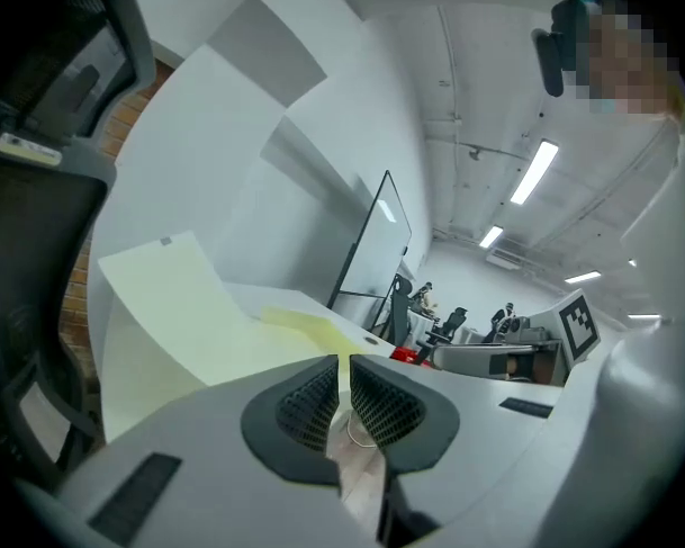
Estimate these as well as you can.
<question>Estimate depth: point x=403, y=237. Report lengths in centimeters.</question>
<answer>Roughly 179.5 cm from the viewpoint.</answer>
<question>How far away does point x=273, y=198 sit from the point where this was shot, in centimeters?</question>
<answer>Roughly 79.5 cm from the viewpoint.</answer>
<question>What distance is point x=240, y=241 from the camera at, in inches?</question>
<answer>Approximately 29.0 in.</answer>
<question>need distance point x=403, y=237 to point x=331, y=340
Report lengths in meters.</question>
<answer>Roughly 1.628 m in a straight line.</answer>
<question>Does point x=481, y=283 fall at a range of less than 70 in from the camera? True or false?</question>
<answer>False</answer>
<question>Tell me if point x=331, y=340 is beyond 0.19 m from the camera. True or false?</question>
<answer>True</answer>
